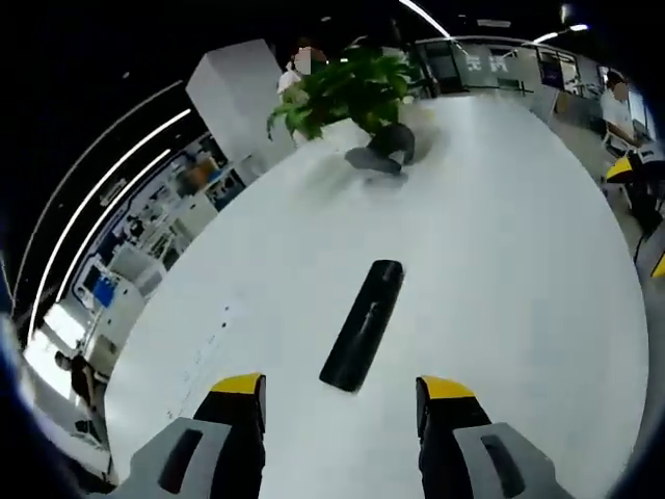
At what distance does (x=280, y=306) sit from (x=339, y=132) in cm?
46.1

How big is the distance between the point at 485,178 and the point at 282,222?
0.414 meters

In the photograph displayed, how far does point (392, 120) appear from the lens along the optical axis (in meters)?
0.391

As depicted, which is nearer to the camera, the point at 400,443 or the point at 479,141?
the point at 400,443

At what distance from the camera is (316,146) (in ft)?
2.775

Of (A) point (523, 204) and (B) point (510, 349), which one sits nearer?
(B) point (510, 349)

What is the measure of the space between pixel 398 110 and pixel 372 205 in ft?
0.804

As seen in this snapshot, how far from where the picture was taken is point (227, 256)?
46.5cm

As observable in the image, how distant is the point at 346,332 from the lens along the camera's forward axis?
21.5cm

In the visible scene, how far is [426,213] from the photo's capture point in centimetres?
29.9

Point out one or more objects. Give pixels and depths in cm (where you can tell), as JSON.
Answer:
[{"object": "dark pot", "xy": [394, 141], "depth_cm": 41.8}, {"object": "seated person", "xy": [621, 104]}, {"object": "white pillar", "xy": [238, 99], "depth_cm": 183.6}, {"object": "long black remote control", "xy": [363, 323], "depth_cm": 21.4}, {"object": "white table", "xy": [499, 260], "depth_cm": 20.4}]

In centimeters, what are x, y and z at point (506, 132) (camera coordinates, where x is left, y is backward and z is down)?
(-44.7, -39.4, -37.1)

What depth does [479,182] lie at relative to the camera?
0.300 metres

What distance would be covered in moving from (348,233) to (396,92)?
0.340 meters

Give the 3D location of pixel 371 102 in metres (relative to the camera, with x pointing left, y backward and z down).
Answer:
(-0.057, -0.364, -0.346)

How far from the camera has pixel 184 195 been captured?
83.85 inches

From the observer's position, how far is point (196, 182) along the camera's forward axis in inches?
85.13

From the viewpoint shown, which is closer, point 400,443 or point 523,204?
point 400,443
